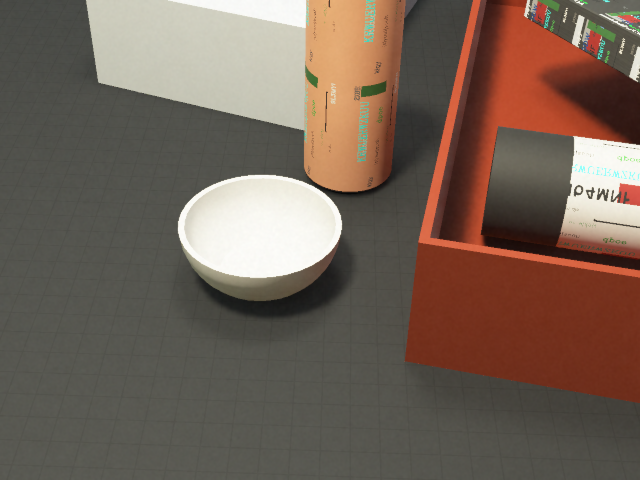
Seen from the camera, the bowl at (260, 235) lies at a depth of 52 cm.
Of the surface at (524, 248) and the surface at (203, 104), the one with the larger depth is the surface at (203, 104).
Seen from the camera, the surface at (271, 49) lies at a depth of 58 cm.
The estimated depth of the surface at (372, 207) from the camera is 55 cm.
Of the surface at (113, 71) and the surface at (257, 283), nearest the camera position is the surface at (257, 283).
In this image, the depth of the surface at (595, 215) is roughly 48 cm.
